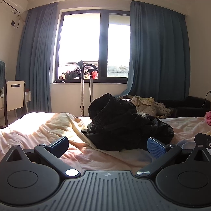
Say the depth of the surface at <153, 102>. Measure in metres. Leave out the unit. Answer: 1.435
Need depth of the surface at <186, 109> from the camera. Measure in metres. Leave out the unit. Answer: 1.175
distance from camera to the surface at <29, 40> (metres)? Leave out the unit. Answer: 1.601
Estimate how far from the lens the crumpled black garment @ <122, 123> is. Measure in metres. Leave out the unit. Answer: 0.440
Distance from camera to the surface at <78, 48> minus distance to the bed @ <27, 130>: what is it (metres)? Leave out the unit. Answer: 1.458
